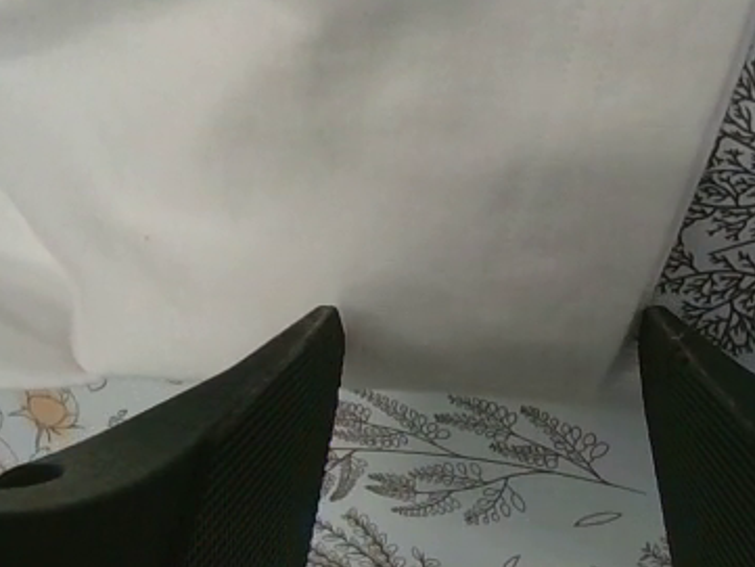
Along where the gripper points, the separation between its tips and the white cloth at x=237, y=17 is 4.0 cm.
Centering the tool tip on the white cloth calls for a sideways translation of 4.5 cm left.
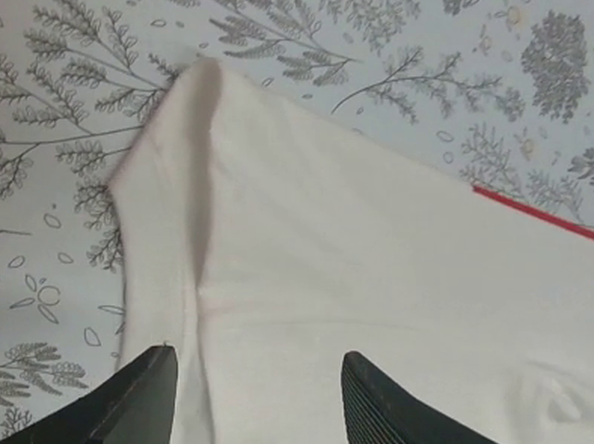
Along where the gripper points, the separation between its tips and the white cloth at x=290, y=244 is 11.1 cm.
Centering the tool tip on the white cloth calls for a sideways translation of 1.5 cm right.
